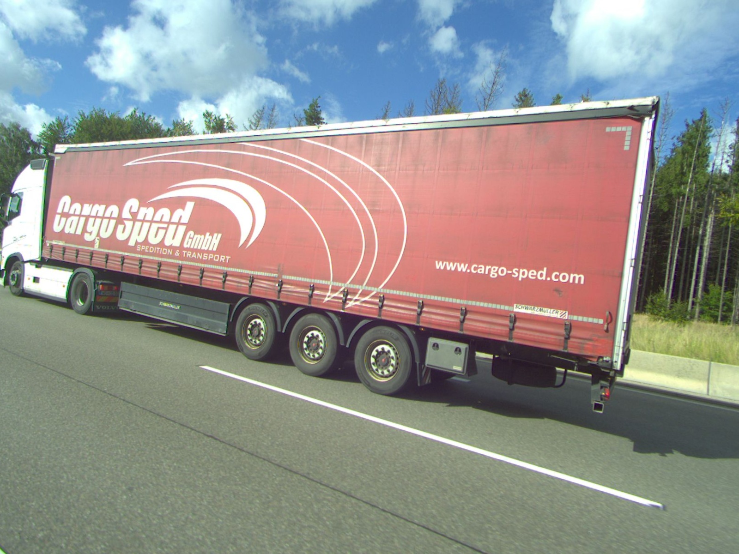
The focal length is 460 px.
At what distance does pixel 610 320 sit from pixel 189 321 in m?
7.26

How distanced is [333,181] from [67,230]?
810 centimetres

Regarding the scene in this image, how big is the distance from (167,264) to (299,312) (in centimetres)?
349

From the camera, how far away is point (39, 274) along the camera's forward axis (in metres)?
12.2

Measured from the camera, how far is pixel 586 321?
17.3 feet

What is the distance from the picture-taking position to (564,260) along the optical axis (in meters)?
5.46

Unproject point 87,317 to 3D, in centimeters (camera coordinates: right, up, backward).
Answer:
(-658, -92, -1061)

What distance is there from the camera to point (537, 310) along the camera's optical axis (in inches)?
222

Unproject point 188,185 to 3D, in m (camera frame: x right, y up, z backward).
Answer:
(-3.64, 1.76, -9.20)

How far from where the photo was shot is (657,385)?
533cm

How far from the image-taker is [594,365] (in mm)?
5691

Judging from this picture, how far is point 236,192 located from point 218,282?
163 centimetres

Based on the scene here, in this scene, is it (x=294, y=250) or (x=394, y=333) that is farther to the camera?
(x=294, y=250)

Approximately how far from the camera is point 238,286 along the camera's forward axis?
27.0 ft

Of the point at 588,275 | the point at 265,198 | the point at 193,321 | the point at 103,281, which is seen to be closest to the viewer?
the point at 588,275

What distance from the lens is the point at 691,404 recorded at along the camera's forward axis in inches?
375

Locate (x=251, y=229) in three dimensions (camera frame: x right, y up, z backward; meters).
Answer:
(-2.11, 0.82, -8.22)

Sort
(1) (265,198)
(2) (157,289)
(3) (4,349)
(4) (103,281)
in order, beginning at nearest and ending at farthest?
(3) (4,349), (1) (265,198), (2) (157,289), (4) (103,281)

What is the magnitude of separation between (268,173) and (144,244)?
142 inches

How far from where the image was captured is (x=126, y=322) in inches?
421

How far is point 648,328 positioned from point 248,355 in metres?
6.30

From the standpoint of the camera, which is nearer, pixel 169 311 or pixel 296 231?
pixel 296 231

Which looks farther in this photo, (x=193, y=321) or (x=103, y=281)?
(x=103, y=281)
